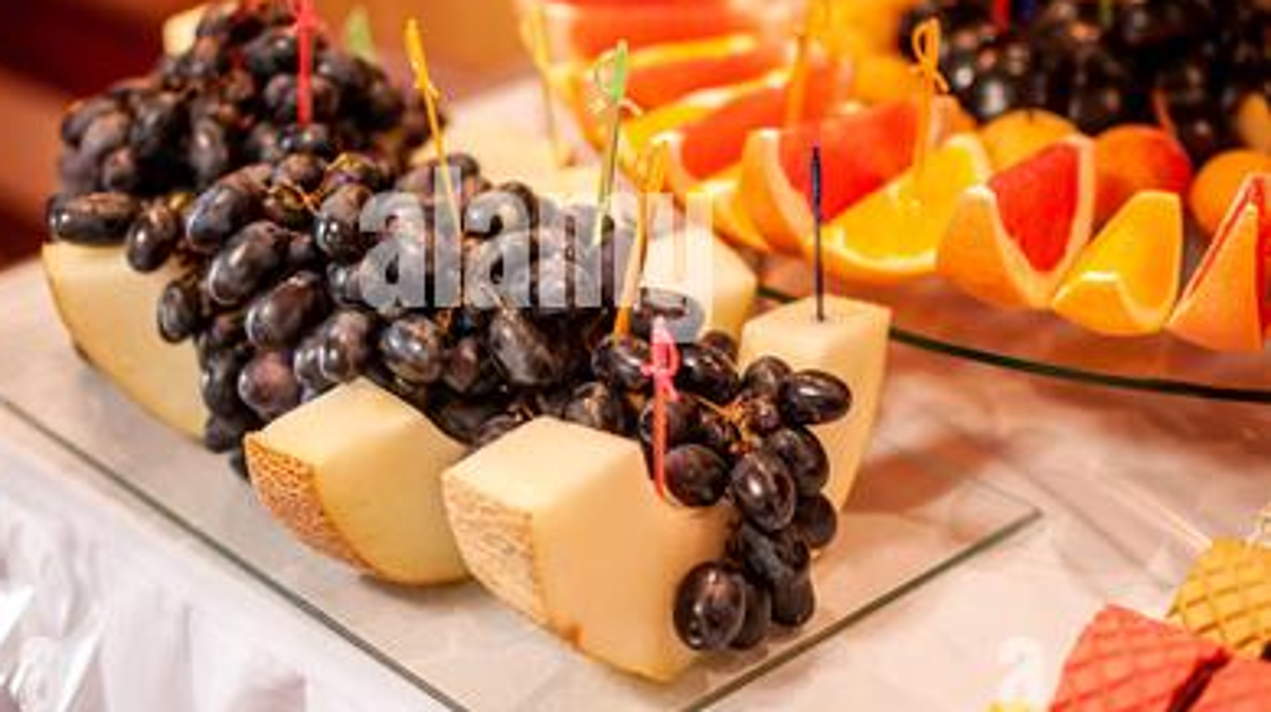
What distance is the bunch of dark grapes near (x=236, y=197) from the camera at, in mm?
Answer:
The bunch of dark grapes near (x=236, y=197) sits about 1037 millimeters away.
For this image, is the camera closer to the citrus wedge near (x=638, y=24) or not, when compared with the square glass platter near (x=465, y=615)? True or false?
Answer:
false
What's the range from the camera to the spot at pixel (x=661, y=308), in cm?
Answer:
Close to 99.9 centimeters.
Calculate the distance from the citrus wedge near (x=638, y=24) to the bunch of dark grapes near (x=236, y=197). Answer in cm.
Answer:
Straight line: 28.7 centimeters.
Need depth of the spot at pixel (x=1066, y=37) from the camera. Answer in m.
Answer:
I'd estimate 1.207 meters.
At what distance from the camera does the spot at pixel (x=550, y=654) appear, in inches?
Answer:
The spot at pixel (x=550, y=654) sits about 38.8 inches away.
